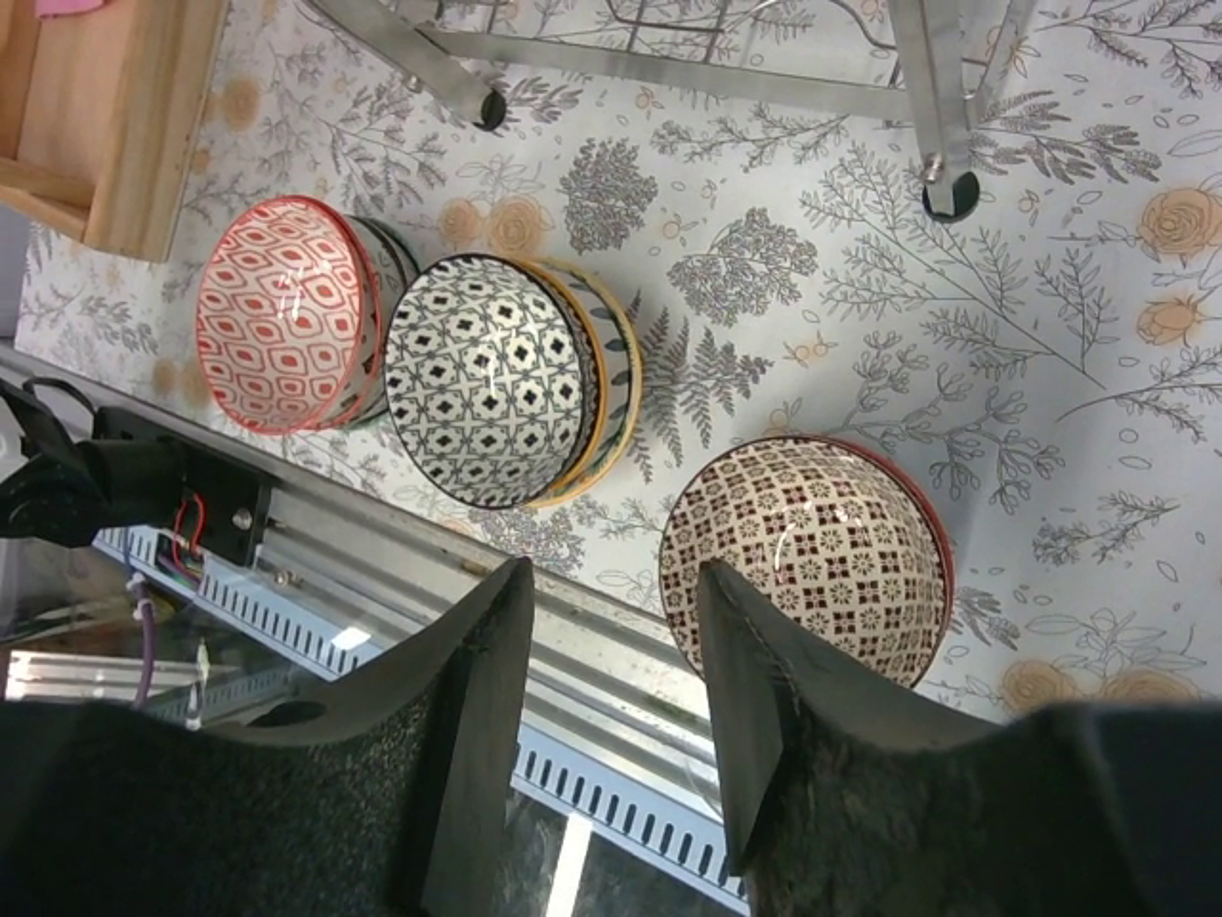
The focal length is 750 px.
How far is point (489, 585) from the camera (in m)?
0.122
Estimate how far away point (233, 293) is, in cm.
40.4
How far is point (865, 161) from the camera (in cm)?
35.0
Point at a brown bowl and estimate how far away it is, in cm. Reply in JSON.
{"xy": [802, 554], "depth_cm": 28.0}
